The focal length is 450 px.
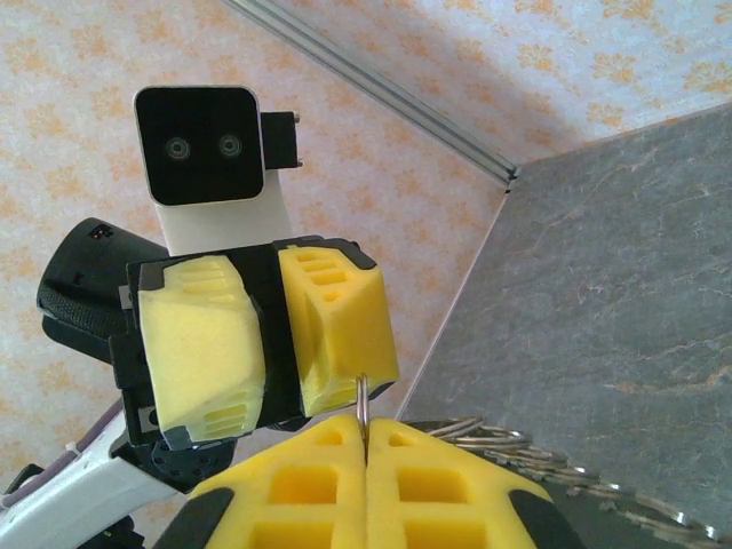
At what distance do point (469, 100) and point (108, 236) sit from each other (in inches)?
24.42

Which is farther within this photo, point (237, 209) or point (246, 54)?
point (246, 54)

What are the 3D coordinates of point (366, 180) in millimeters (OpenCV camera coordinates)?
(-7, -165, 816)

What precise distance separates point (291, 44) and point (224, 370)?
0.782 metres

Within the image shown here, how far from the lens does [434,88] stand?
0.741m

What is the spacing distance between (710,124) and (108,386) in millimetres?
901

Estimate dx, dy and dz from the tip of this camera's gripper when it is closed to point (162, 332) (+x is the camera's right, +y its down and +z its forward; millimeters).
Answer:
(-49, -21, 11)

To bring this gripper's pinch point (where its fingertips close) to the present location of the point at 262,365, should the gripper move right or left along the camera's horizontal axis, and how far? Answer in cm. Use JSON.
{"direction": "left", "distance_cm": 2.5}

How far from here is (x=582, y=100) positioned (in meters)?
0.581

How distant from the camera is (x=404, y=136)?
828 millimetres

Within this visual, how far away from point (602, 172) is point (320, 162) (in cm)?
44.8

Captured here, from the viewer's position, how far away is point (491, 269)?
729 millimetres

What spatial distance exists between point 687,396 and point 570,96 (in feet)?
1.319

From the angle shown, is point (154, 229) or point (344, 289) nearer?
point (344, 289)

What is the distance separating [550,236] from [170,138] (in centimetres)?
57.0

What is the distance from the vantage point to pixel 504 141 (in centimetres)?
78.9

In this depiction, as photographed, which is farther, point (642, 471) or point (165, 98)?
point (642, 471)

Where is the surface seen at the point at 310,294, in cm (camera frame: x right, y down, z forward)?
(-1.5, 0.6, 11.4)

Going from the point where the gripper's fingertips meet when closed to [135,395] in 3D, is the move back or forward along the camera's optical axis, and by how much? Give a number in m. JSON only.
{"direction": "forward", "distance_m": 0.066}

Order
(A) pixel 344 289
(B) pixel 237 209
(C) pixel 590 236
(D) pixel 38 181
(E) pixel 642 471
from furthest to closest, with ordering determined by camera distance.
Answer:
(D) pixel 38 181, (C) pixel 590 236, (E) pixel 642 471, (B) pixel 237 209, (A) pixel 344 289

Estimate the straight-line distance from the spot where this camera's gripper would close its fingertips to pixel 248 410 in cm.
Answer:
3.1

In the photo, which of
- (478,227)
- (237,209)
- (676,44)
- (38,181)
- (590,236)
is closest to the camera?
(237,209)

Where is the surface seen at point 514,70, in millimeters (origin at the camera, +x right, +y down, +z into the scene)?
(191, -267, 593)

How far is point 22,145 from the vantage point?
0.673 m

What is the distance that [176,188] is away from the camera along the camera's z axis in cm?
16.2

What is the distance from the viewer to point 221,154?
0.536ft

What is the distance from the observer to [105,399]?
28.68 inches
